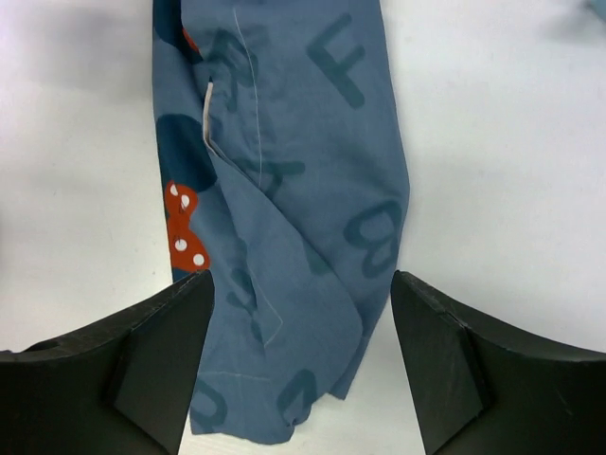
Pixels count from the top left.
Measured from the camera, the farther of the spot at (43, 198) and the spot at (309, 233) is the spot at (43, 198).
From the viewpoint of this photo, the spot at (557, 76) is 11.3 inches away.
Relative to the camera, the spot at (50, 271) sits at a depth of 12.9 inches.
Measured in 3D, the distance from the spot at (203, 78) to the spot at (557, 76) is 11.2 inches.
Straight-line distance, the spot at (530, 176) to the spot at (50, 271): 16.1 inches.
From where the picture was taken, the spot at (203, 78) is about 12.5 inches away.
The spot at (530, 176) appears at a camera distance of 11.3 inches.
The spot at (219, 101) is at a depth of 12.3 inches.
